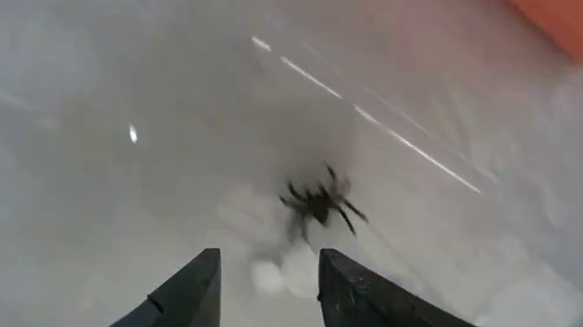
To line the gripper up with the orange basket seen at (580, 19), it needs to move 0.089 m right.
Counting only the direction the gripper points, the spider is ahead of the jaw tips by 0.039 m.
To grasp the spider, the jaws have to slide right.
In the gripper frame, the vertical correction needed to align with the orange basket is 0.068 m up.
